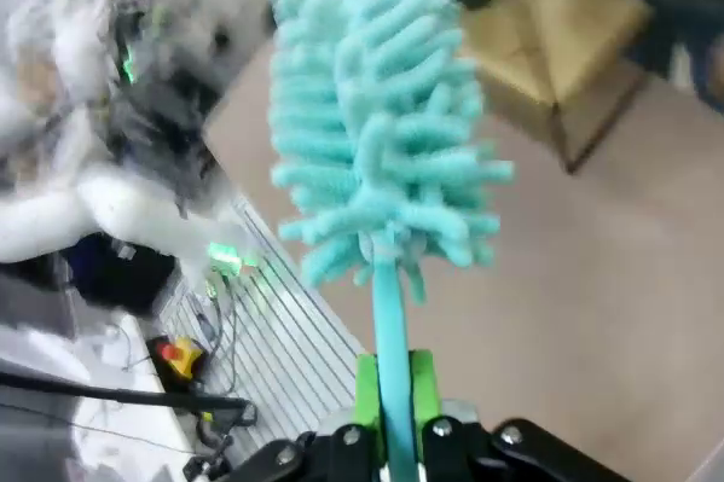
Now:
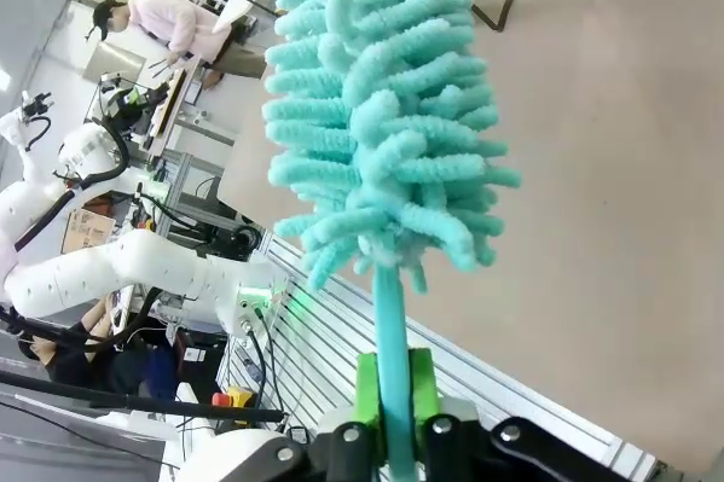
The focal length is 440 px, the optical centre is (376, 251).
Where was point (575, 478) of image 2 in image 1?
on the gripper
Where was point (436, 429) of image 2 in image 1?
on the gripper
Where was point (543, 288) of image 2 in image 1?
[526, 420]
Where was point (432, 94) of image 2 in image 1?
moved
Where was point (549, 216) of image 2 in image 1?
[551, 366]
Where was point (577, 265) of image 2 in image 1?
[559, 416]
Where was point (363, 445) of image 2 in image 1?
on the gripper
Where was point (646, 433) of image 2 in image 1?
out of view
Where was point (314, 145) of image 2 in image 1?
moved
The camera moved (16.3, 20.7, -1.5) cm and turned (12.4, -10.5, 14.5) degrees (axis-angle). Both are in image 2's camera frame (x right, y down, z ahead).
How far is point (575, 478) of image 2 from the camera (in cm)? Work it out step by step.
Match in image 1: it moves with the camera, so can't triangulate
Estimated depth ≈ 7.9 cm
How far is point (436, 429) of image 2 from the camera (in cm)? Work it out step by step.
Match in image 1: it moves with the camera, so can't triangulate
Estimated depth ≈ 10.2 cm
